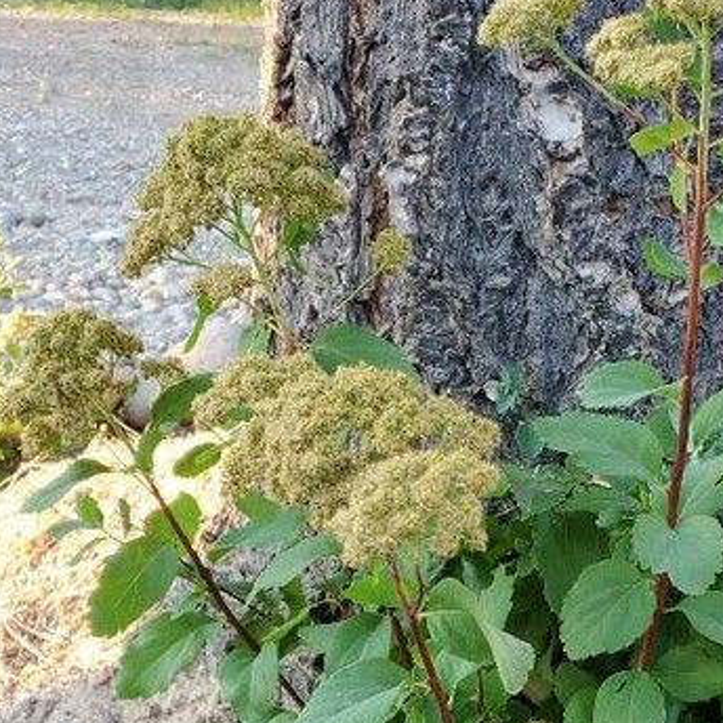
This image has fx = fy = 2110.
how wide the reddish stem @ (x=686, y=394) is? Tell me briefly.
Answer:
Close to 0.7cm.
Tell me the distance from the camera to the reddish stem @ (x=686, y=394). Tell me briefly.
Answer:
Estimated at 114.7cm.
